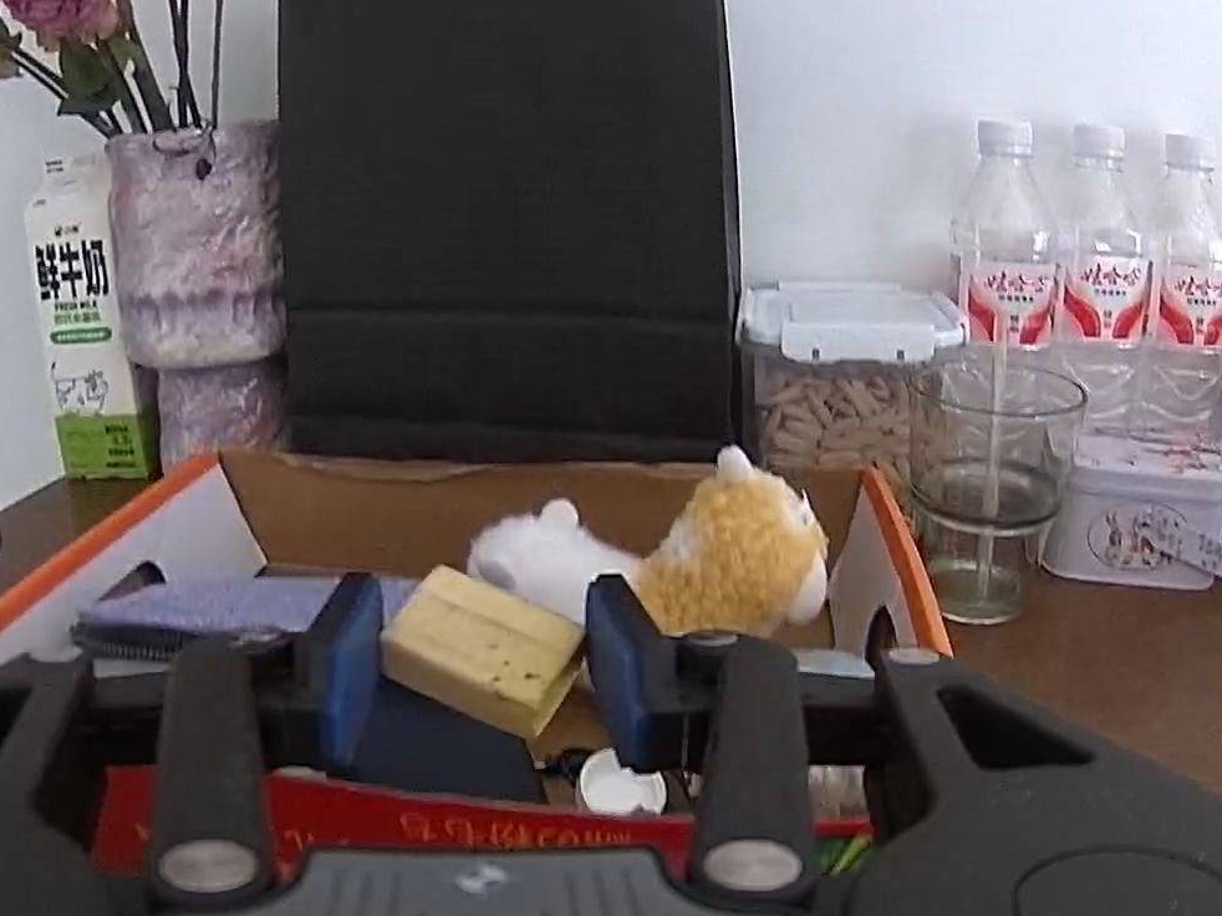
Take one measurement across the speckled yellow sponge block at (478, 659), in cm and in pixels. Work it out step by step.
Actual size ≈ 2.0 cm
Opposite edges: (455, 710), (509, 593)
Size in the image = √((509 - 455)² + (710 - 593)²) = 129 px
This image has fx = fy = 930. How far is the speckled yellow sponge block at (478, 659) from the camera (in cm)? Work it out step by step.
Depth = focal length · actual size / size in the image = 930 · 2.0 / 129 = 14.4 cm
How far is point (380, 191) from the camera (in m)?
0.499
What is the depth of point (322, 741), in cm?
9.0
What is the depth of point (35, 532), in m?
0.551
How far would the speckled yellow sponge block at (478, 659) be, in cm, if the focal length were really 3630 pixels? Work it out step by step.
Depth = focal length · actual size / size in the image = 3630 · 2.0 / 129 = 56.3 cm
